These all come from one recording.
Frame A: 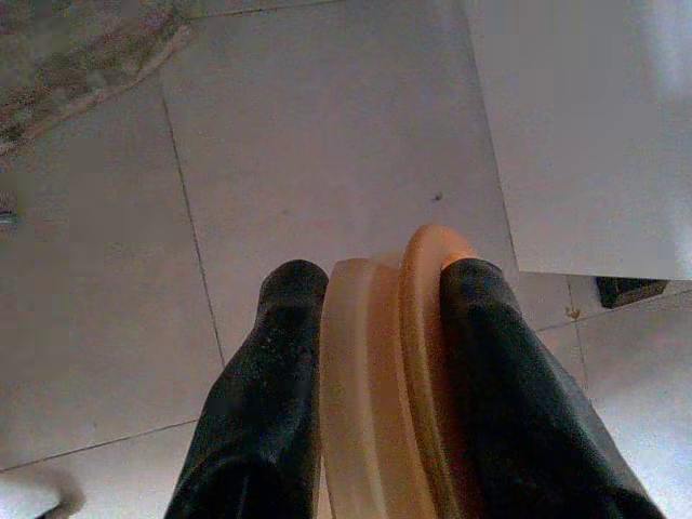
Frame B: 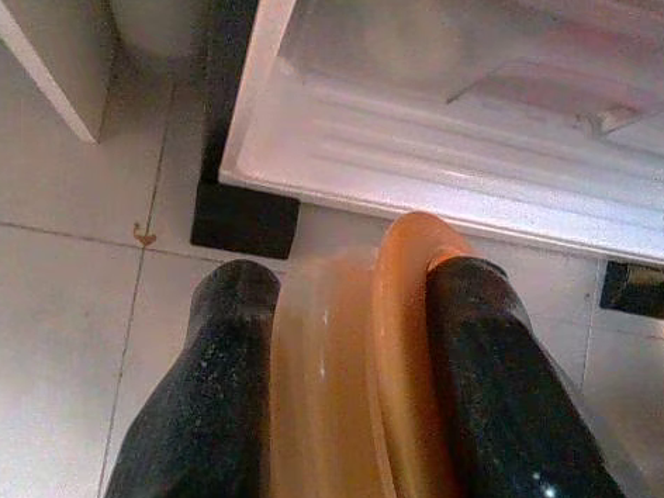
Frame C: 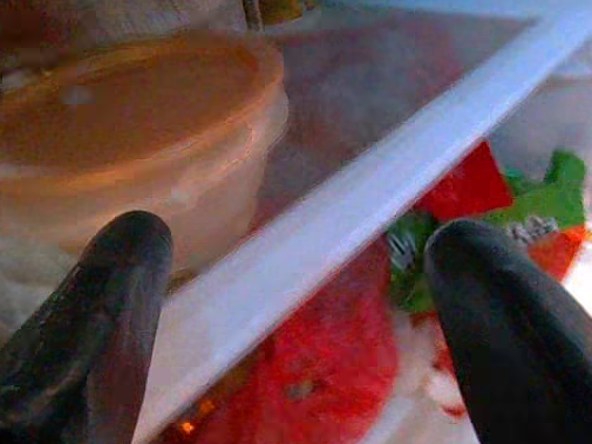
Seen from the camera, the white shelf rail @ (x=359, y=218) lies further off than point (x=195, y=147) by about 5.0cm.
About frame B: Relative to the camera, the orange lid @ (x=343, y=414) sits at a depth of 7.3cm.
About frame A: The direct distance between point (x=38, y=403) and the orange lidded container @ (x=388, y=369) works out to 70.2cm.
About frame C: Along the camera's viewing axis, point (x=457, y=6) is 40.0cm out.
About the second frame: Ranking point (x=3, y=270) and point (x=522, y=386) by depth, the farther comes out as point (x=3, y=270).
